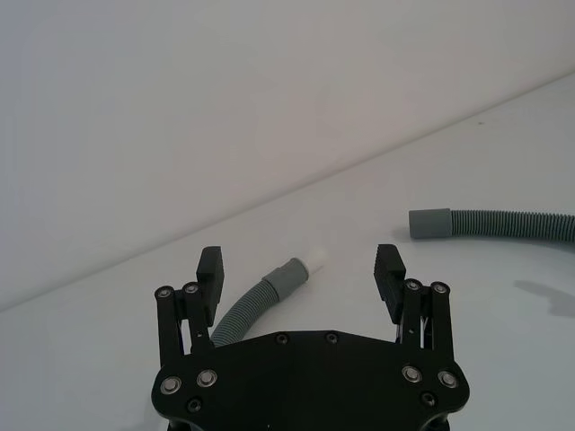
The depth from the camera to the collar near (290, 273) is 0.301 m.
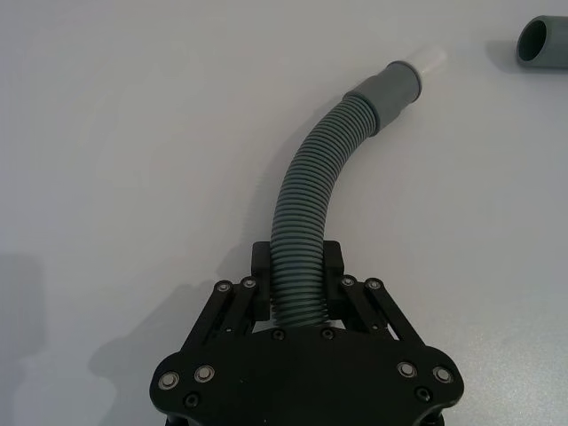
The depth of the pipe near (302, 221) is 0.159 m.
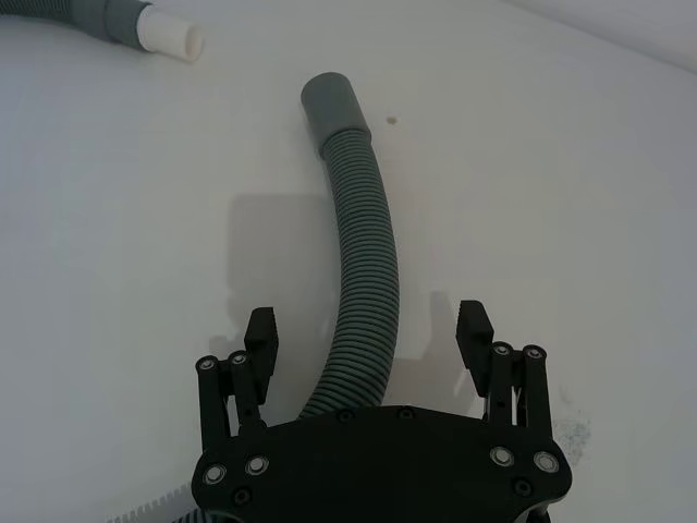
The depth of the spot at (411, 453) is 0.108 m.
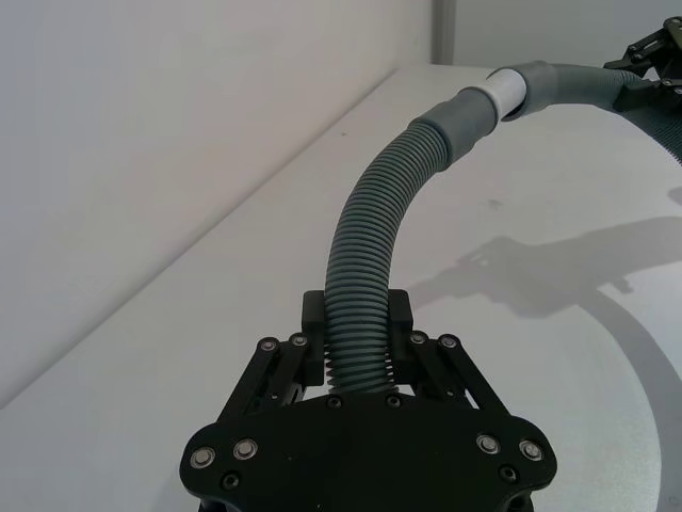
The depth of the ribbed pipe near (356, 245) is 0.160 m.
